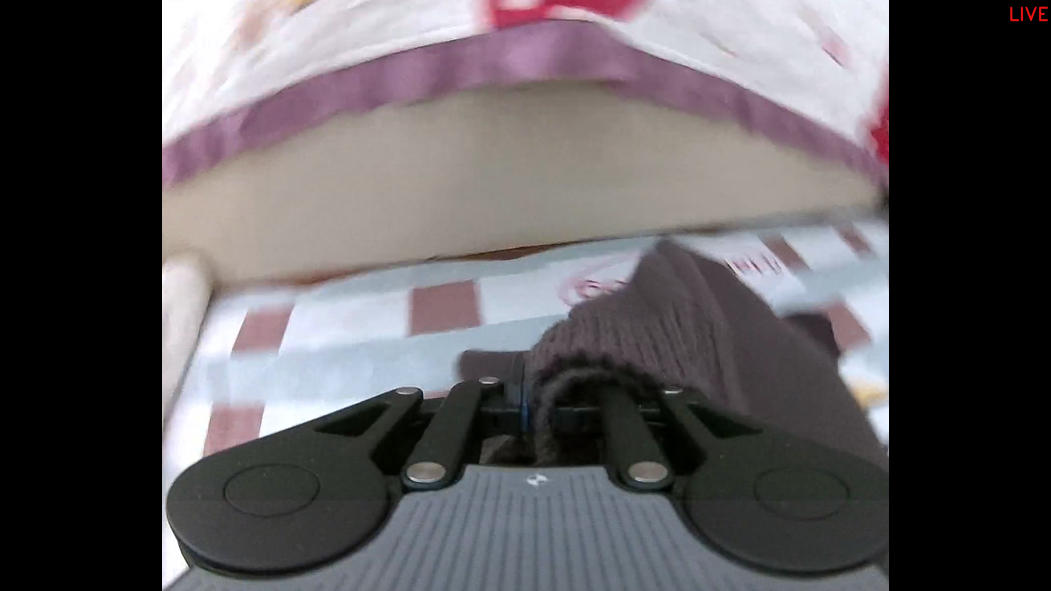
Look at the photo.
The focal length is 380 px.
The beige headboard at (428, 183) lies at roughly 38 cm from the camera.
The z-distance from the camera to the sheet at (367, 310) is 34 cm.
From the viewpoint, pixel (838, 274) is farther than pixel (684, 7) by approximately 8 cm.
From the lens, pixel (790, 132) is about 38 cm away.
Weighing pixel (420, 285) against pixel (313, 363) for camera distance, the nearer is pixel (313, 363).
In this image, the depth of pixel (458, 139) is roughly 36 cm.
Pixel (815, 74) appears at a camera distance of 31 cm.
